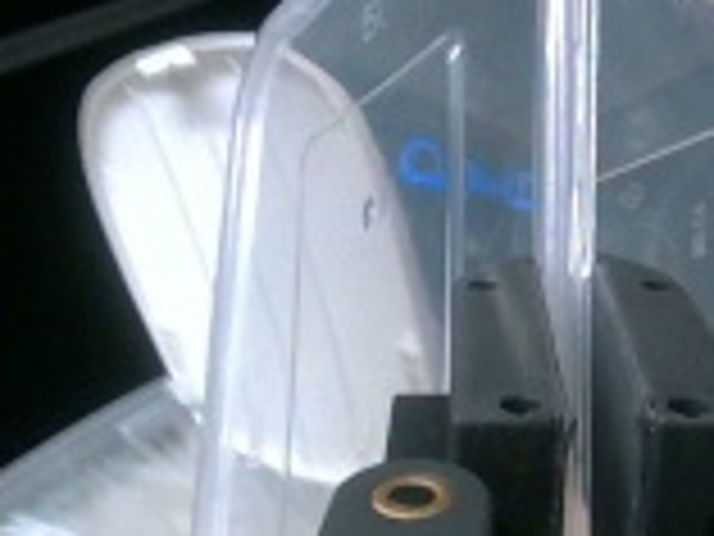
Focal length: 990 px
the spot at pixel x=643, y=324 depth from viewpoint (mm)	91
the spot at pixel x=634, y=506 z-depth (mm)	78
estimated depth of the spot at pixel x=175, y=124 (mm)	349
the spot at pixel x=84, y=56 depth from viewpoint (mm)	1394
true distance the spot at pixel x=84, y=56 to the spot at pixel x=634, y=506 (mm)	1405
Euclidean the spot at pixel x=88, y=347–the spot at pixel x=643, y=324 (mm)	1376
